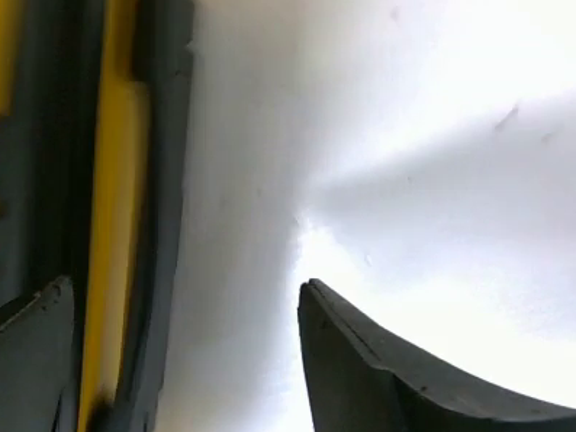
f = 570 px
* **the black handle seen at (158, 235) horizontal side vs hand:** left
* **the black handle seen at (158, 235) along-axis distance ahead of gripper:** 45 mm
